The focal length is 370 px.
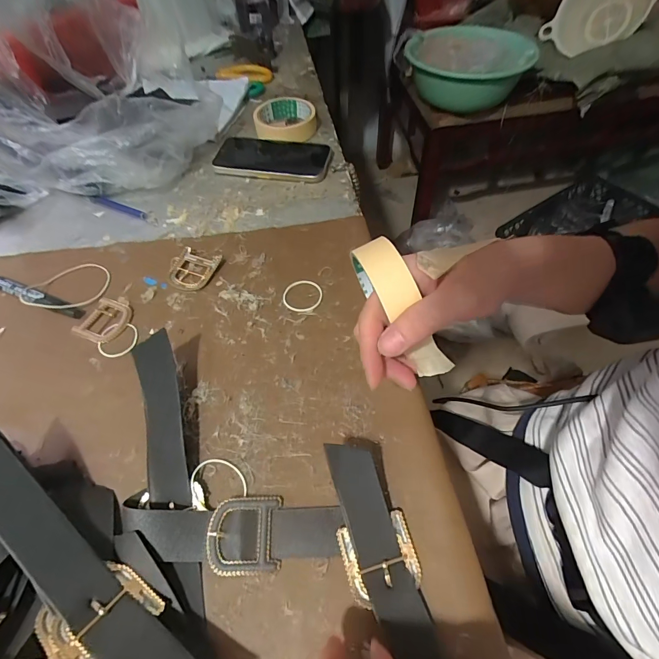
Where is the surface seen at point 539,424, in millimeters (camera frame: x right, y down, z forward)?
(220, 100, 388)

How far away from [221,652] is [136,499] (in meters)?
0.115

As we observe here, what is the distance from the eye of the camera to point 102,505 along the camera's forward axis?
10.79 inches

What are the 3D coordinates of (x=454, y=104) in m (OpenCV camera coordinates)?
(0.323, -0.581, 0.956)

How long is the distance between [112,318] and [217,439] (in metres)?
0.180

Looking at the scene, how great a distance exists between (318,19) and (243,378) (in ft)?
2.896

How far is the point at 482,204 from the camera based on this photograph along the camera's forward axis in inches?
62.85

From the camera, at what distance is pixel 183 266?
16.14 inches

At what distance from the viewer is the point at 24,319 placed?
0.382 m

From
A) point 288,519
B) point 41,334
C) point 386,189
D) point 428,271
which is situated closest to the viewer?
point 428,271

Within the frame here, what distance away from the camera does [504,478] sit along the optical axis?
38.4cm

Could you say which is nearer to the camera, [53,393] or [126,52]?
[53,393]

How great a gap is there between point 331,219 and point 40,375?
1.125 feet

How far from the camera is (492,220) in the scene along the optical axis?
1.424 metres

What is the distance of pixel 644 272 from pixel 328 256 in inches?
11.19

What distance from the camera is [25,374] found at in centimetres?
35.1

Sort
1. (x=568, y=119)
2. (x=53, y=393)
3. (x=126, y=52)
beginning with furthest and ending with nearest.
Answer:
(x=568, y=119) > (x=126, y=52) > (x=53, y=393)

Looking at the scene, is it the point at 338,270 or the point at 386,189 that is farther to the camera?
the point at 386,189

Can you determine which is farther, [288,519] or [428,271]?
[288,519]

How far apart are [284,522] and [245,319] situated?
0.616ft

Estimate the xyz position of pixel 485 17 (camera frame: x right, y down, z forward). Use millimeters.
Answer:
(447, -895, 1062)

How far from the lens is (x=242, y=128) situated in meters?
0.573

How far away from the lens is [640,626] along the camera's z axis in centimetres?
24.2
